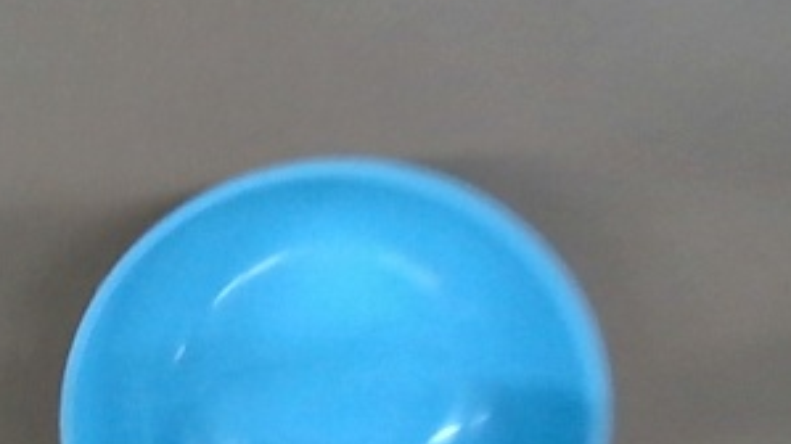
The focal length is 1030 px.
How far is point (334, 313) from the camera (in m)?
0.283
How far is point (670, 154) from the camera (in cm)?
29.4
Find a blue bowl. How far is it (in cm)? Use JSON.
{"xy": [339, 397], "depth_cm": 28.8}
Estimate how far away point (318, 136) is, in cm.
28.9
